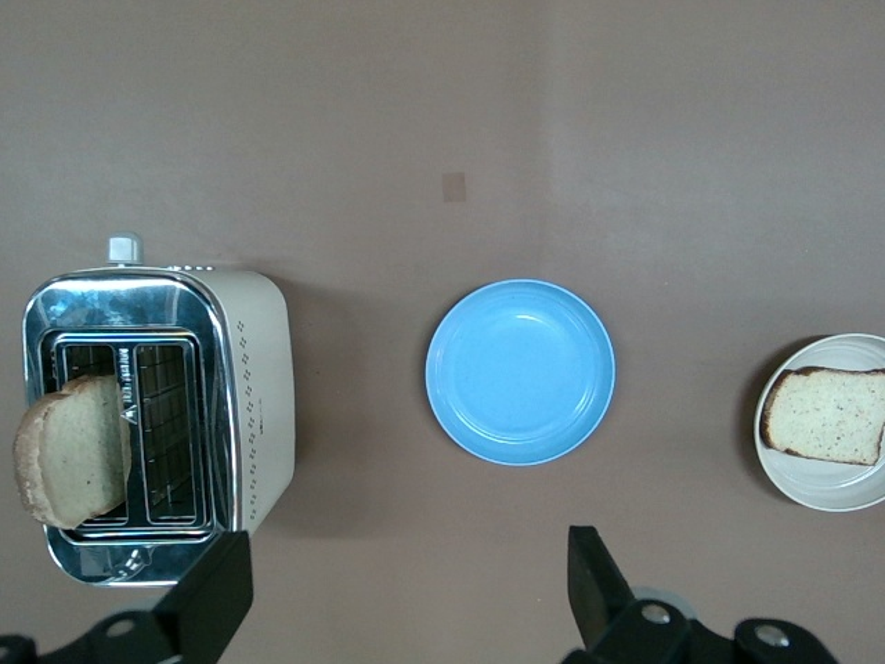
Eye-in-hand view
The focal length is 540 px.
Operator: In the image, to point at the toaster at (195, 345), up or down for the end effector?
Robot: up
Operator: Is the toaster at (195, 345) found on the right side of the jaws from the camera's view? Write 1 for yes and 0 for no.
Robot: 0
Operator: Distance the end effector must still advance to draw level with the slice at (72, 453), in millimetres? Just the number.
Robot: 209
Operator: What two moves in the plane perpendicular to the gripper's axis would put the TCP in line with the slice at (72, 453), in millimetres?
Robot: left: 256 / down: 38
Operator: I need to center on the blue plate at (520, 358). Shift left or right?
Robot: right
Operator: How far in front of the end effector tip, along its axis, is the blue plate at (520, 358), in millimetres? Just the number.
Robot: 411
